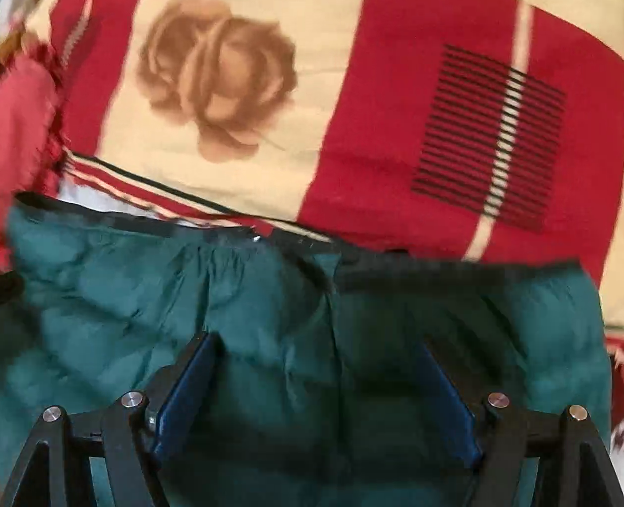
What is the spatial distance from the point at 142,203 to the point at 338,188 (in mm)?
209

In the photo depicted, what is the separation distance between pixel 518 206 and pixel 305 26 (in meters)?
0.228

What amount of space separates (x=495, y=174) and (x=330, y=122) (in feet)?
0.445

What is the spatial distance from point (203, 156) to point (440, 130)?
8.08 inches

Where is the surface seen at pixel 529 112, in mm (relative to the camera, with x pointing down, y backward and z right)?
(-115, -182, 176)

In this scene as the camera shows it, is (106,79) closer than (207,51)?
No

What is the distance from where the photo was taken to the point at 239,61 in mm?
231

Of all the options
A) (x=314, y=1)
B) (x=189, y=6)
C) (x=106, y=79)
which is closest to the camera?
(x=314, y=1)

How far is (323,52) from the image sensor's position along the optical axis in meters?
0.211

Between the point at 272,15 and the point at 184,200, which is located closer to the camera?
the point at 272,15

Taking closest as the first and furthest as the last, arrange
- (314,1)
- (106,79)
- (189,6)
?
(314,1)
(189,6)
(106,79)

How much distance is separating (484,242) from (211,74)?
11.04 inches

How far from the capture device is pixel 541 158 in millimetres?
187

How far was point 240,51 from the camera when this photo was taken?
22.7cm

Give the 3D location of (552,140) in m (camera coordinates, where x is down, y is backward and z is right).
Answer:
(-0.093, -0.180, 0.197)

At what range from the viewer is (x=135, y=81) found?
263mm

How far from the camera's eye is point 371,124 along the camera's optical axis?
21.7 centimetres

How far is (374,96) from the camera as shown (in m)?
0.212

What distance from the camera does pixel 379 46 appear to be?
199mm

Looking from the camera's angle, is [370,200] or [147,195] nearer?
[370,200]

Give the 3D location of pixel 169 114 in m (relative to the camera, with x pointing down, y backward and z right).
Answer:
(-0.141, -0.262, -0.143)

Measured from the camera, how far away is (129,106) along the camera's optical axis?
0.889 feet

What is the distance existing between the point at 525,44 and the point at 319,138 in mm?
202
